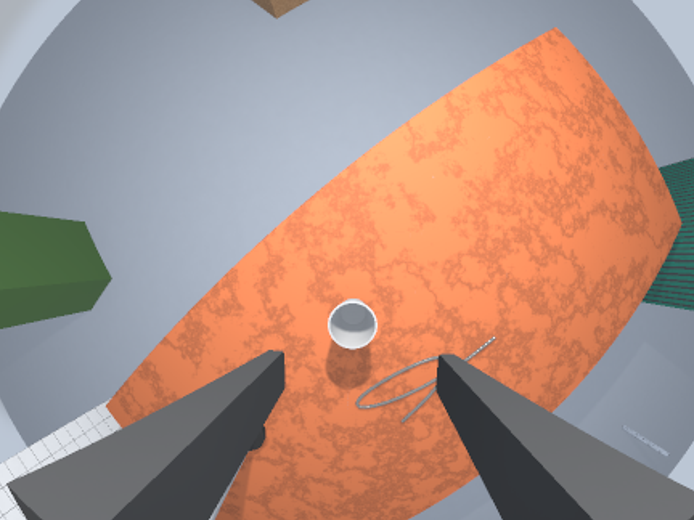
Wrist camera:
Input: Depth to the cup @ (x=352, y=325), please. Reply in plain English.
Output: It's about 50.7 centimeters away.
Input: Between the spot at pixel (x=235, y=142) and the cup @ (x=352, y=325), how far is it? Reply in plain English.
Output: Somewhere around 135.8 centimeters.
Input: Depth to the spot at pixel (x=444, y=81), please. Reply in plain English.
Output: 141.8 centimeters or so.
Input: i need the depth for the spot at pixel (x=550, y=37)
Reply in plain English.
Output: I'd say 49.0 centimeters.
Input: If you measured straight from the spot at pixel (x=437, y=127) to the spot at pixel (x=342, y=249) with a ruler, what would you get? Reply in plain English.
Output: 29.0 centimeters or so.
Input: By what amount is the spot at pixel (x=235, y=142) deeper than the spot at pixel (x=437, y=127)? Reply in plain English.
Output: 95.3 centimeters.
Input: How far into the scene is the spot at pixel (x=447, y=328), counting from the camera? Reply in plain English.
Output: Looks like 50.9 centimeters.
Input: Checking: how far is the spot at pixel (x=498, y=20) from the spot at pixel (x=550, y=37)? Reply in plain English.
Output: That's roughly 149.6 centimeters.
